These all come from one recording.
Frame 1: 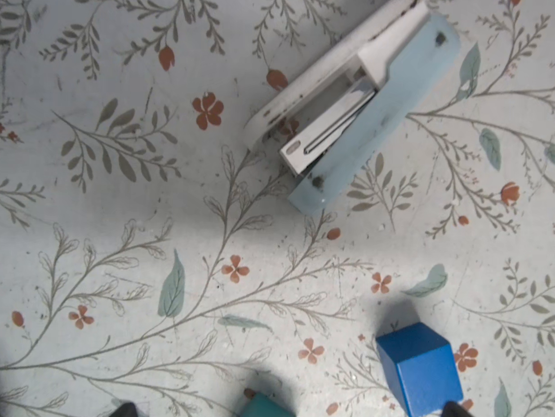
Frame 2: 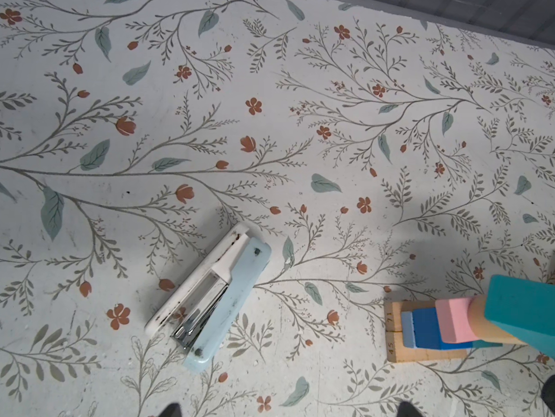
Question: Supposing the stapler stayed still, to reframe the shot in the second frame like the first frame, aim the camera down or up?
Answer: down

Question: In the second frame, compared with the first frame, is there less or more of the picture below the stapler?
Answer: less

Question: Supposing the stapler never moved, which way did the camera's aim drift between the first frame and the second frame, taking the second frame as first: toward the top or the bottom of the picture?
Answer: the bottom

